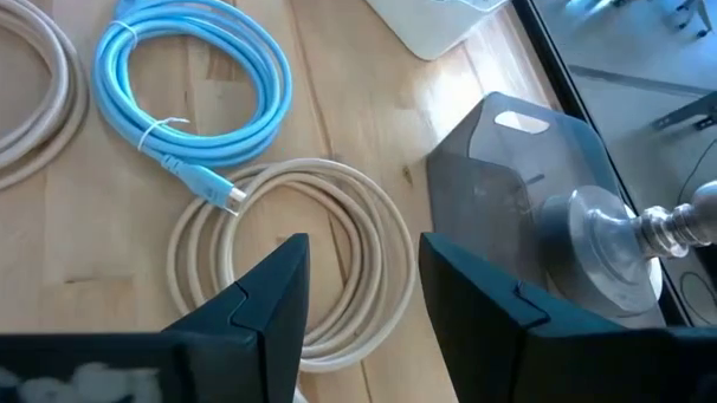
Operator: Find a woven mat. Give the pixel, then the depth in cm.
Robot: no woven mat visible
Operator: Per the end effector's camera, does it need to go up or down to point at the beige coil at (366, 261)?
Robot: down
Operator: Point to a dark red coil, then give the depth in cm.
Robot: not in this picture
